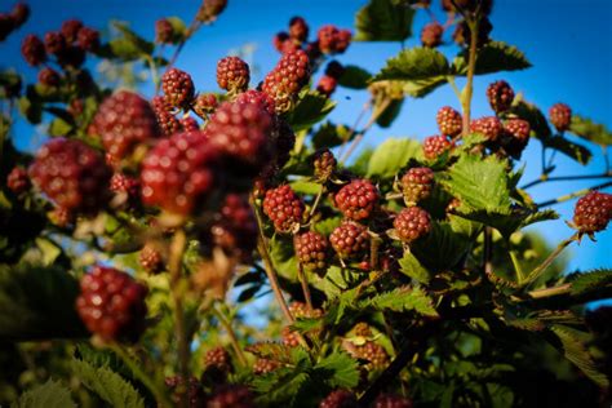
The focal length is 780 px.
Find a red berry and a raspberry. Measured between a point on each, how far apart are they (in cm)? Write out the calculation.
Red berry: pixel (71, 174), depth ~ 18.7 cm
Raspberry: pixel (178, 172), depth ~ 18.0 cm
Difference in the image plane ~ 2.7 cm
Depth difference = 18.7 - 18.0 = 0.7 cm
Distance = sqrt(difference in the image plane**2 + depth difference**2) = sqrt(2.7**2 + 0.7**2) = 2.8 cm
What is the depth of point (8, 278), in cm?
20.0
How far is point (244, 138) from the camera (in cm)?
19.5
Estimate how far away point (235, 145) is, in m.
0.195
